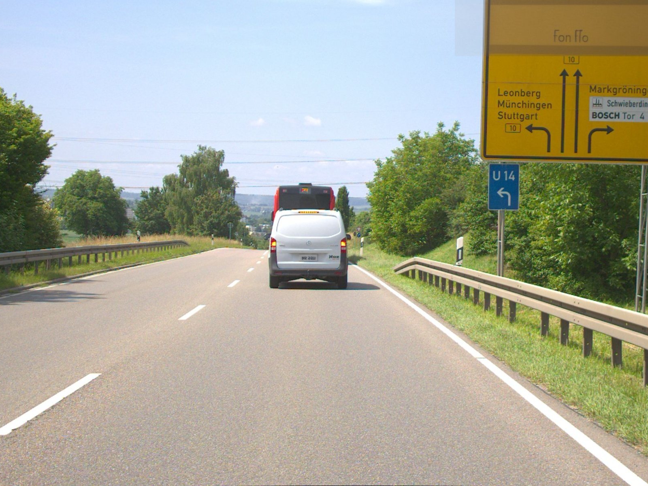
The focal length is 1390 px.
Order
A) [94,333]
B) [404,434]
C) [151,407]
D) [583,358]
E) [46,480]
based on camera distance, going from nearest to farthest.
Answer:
[46,480]
[404,434]
[151,407]
[583,358]
[94,333]

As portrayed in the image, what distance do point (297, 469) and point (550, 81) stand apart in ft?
62.7

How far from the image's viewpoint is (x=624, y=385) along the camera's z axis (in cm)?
1241

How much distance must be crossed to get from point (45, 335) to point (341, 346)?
4.31 m

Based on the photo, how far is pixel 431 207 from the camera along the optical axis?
79.4m

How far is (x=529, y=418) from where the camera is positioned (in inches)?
432

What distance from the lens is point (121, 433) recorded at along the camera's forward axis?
396 inches

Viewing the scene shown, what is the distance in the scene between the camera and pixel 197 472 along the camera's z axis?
8574 millimetres

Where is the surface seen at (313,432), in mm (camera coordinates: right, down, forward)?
(-74, 1372, 10110)

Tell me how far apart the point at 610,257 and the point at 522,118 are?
1022 centimetres

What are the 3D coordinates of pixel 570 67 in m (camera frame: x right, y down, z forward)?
(4.75, -3.35, 26.63)

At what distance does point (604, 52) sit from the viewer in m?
26.6

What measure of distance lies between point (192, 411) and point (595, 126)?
56.1 ft

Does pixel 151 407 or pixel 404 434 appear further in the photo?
pixel 151 407

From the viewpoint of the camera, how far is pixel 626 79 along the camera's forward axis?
87.1 feet

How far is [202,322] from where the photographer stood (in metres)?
20.8

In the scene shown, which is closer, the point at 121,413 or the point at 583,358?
the point at 121,413

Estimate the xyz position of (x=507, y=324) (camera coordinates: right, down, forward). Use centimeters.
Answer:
(251, 110, 1895)

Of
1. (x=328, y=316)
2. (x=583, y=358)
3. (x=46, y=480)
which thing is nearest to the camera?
(x=46, y=480)

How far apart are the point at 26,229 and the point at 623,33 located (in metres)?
23.9

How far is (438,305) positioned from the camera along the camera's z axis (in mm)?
25172

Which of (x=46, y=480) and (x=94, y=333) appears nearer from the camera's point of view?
(x=46, y=480)

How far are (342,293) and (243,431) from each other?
19157 mm
